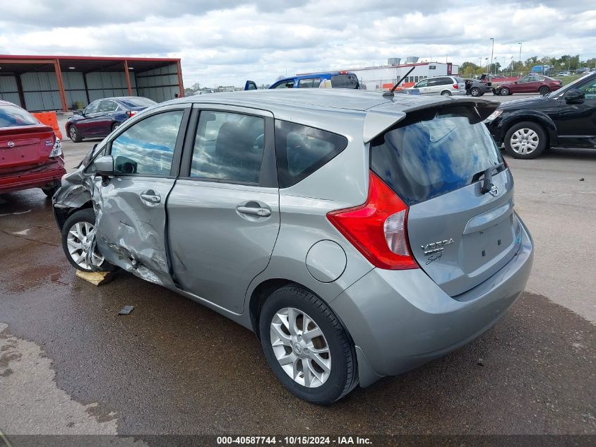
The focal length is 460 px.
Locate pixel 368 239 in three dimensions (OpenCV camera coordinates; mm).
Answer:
(340, 75, 2231)

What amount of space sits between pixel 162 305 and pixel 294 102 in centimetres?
218

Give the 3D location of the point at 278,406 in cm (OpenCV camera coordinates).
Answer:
(-11, 106, 267)

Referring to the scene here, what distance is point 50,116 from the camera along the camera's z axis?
1871cm

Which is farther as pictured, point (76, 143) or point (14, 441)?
point (76, 143)

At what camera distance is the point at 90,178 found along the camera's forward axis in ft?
13.4

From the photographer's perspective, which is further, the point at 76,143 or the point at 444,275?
the point at 76,143

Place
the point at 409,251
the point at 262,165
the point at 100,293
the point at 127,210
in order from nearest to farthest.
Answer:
the point at 409,251, the point at 262,165, the point at 127,210, the point at 100,293

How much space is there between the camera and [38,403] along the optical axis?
2.77 meters

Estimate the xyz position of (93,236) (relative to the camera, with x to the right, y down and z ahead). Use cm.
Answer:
(-191, 13, 431)

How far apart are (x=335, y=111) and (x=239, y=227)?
0.86 metres

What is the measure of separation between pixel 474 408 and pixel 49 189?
7718 mm

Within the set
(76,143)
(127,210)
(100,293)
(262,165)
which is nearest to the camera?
(262,165)

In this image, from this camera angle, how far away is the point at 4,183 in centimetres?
670

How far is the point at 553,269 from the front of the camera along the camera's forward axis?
4.27 metres

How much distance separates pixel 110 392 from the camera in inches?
111

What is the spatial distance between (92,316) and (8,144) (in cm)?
425

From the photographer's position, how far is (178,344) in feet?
10.9

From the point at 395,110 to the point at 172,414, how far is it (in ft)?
6.86

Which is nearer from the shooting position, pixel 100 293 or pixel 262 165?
pixel 262 165

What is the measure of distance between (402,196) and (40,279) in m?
3.96

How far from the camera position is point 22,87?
134 feet

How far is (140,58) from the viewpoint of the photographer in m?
40.6
